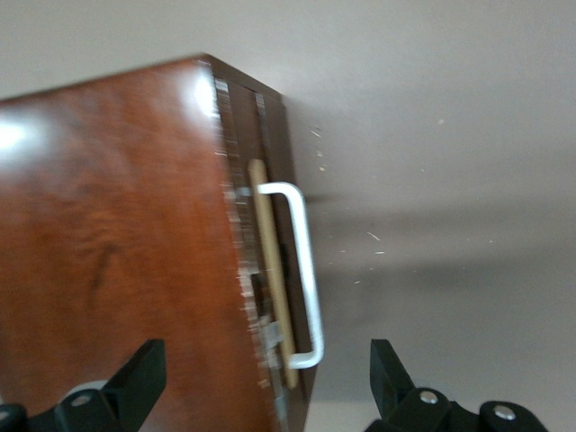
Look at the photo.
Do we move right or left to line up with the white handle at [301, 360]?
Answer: Right.
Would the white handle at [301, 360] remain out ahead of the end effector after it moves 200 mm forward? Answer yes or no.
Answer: No.
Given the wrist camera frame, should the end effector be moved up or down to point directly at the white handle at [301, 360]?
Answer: Down.
